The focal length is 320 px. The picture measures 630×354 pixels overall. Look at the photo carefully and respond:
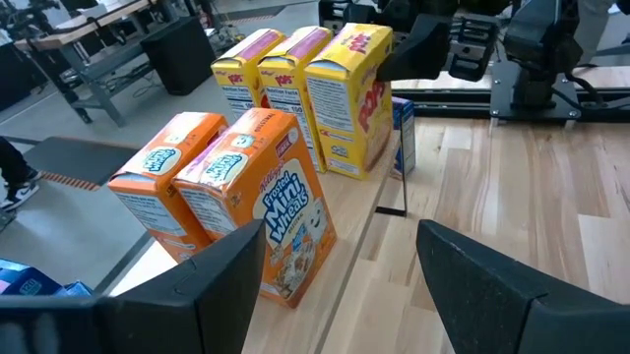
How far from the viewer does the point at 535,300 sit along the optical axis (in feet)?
0.191

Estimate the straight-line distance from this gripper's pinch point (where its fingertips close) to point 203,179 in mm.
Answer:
89

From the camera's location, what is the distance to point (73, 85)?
3.244m

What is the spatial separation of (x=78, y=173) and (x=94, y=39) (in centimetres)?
145.8

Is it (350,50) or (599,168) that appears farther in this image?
(599,168)

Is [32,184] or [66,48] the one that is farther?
[66,48]

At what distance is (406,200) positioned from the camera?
0.448m

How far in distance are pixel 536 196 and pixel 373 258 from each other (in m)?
0.238

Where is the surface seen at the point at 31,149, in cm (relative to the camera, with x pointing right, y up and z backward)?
(-280.0, 29.4, -308.7)

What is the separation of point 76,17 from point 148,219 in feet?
11.900

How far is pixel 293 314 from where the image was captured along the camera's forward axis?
0.227 meters

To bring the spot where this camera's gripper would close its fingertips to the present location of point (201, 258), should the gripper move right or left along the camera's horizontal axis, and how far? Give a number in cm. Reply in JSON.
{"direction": "left", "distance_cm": 3.8}

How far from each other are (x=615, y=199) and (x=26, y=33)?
12.588ft

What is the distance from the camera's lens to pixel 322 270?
0.248 m

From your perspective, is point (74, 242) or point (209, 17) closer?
point (74, 242)

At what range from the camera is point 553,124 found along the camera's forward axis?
0.521 meters

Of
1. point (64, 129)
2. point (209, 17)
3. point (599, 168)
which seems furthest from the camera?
point (209, 17)

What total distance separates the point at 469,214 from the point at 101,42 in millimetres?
3787

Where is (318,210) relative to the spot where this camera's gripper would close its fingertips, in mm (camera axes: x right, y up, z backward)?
(-9, -4, -124)

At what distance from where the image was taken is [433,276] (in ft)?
0.312

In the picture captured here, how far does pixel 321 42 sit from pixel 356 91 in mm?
69

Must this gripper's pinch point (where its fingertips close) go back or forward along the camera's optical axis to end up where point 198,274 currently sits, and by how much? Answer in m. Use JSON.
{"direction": "back", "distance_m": 0.042}

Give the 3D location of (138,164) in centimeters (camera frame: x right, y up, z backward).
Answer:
(-10.3, 0.9, -18.2)

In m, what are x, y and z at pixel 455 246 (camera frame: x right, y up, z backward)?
(0.037, -0.018, -0.084)

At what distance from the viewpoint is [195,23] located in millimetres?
3251

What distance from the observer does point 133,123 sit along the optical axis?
9.836 ft

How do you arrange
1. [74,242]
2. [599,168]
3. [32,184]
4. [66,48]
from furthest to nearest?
1. [66,48]
2. [32,184]
3. [74,242]
4. [599,168]
